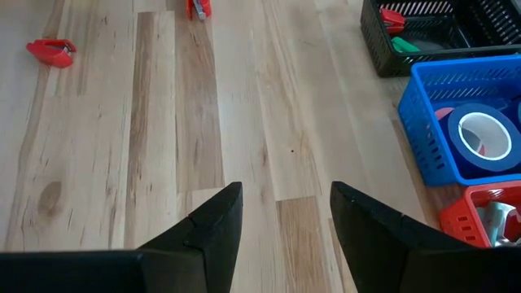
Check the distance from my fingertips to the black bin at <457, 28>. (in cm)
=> That's about 36.0 cm.
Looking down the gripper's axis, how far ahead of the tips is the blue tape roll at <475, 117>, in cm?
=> Something like 12.2 cm.
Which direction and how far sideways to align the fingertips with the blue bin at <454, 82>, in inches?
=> About 7.0 in right, I think.
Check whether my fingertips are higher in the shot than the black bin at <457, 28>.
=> No.
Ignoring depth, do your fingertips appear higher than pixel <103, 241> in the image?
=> Yes.
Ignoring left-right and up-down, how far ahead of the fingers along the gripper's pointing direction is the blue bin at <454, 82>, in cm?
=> Close to 17.1 cm.
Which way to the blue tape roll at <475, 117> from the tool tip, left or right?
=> I'd say right.
